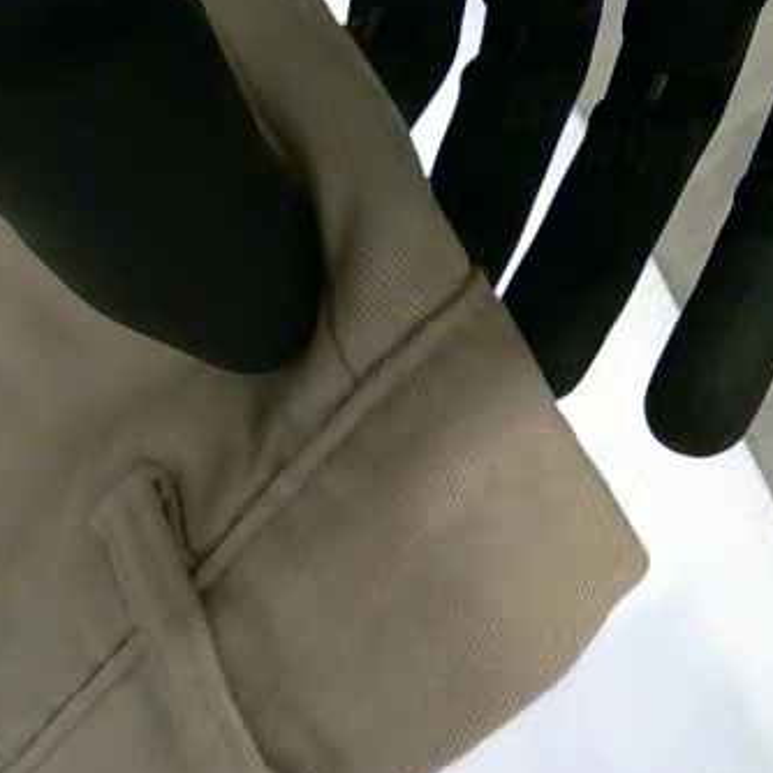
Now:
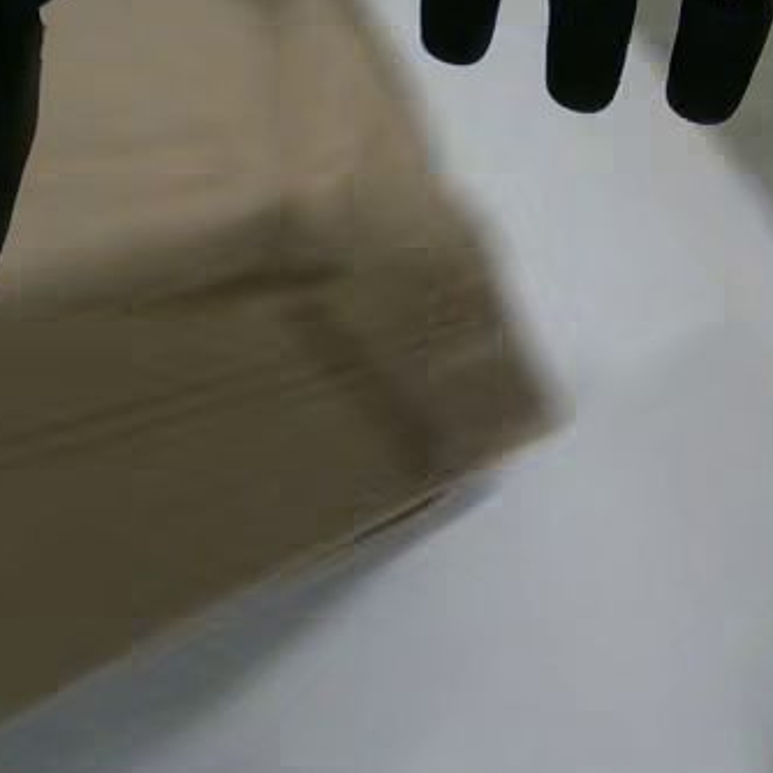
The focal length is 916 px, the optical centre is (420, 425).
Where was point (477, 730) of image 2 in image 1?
out of view
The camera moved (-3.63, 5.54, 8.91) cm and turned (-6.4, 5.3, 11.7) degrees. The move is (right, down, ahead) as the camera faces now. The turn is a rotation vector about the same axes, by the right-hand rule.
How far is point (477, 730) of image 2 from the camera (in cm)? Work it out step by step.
In image 1: out of view, so can't triangulate
Depth ≈ 23.3 cm
